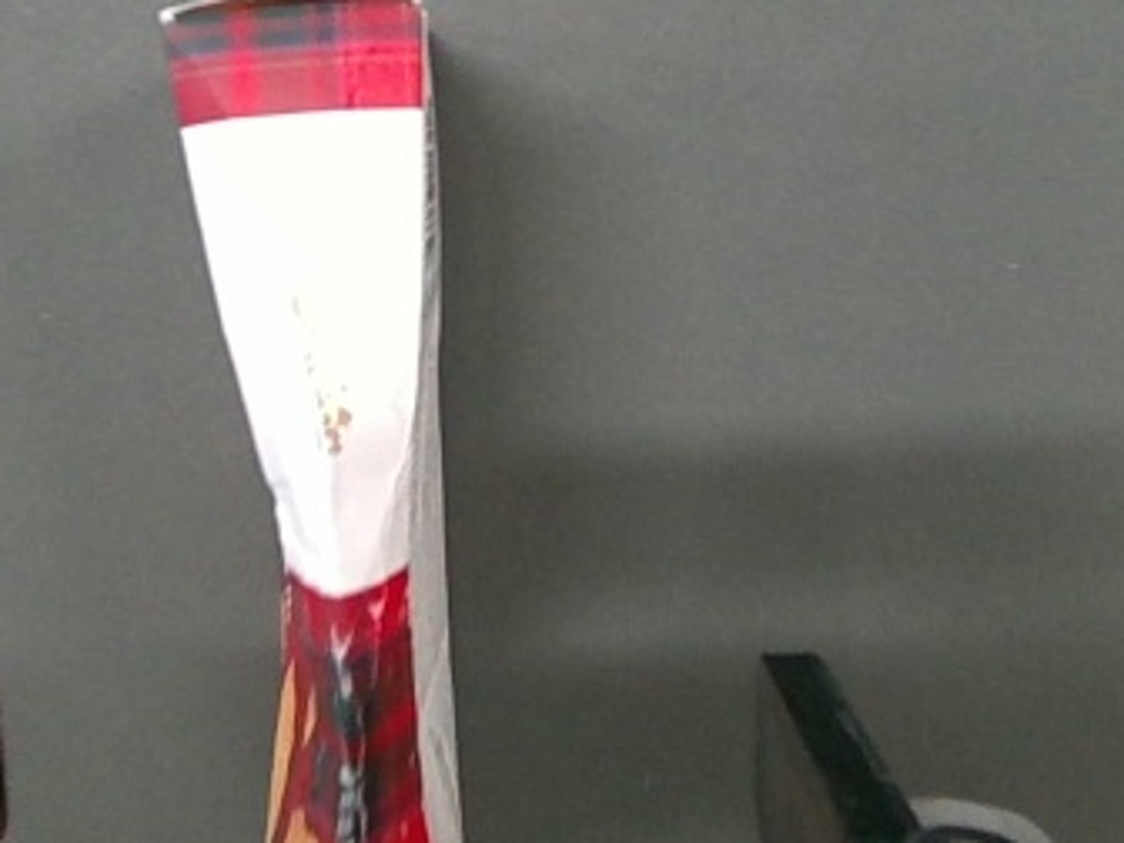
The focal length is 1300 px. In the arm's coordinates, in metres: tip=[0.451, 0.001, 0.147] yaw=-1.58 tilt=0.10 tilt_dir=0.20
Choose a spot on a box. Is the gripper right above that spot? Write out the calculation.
Box: pixel (339, 439)
Spot straight below the gripper: (390, 576)
Gap right in the picture ≈ -0.007 m
Gap up in the picture ≈ 0.022 m
Picture right, in the arm's axes = (cos(yaw), sin(yaw)) = (cos(-1.58), sin(-1.58)) = (-0.009, -1.000)
Picture up, in the arm's axes = (-sin(yaw), cos(yaw)) = (1.000, -0.009)
Move = gap right × picture right + gap up × picture up = -0.007 × (-0.009, -1.000) + 0.022 × (1.000, -0.009) = (0.022, 0.007) m
New position = tip + move = (0.451, 0.001) + (0.022, 0.007) = (0.473, 0.008) m
Distance to move = √(0.022² + 0.007²) = 0.023 m
Lined up (within 0.02 m)? 0.023 ≥ 0.02, so no
